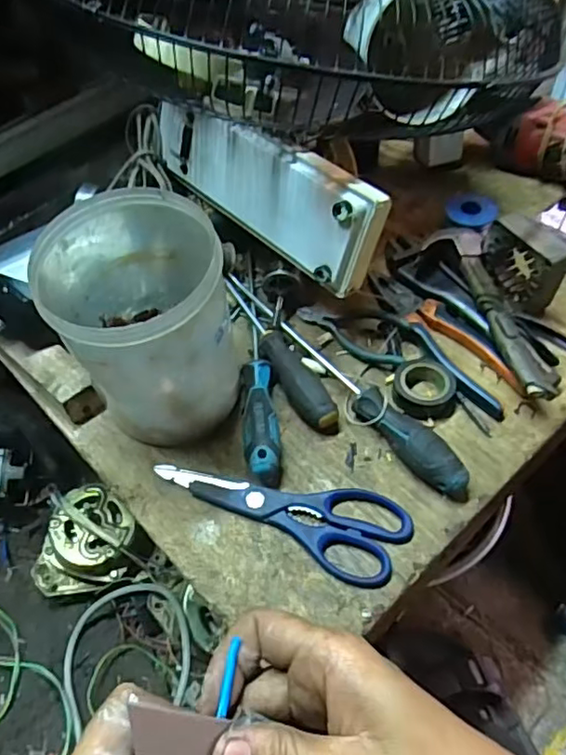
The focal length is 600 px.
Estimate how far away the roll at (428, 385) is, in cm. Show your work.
Opposite edges: (392, 389), (456, 389)
Physical size across the line of sight ≈ 5.7 cm
Apparent size = 456 - 392 = 64 px
Depth = focal length × physical size / apparent size = 600 × 5.7 / 64 = 53.4 cm
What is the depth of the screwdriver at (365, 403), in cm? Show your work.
Opposite edges: (231, 276), (468, 497)
Physical size across the line of sight ≈ 29.5 cm
Apparent size = √((468 - 231)² + (497 - 276)²) = 324 px
Depth = focal length × physical size / apparent size = 600 × 29.5 / 324 = 54.6 cm
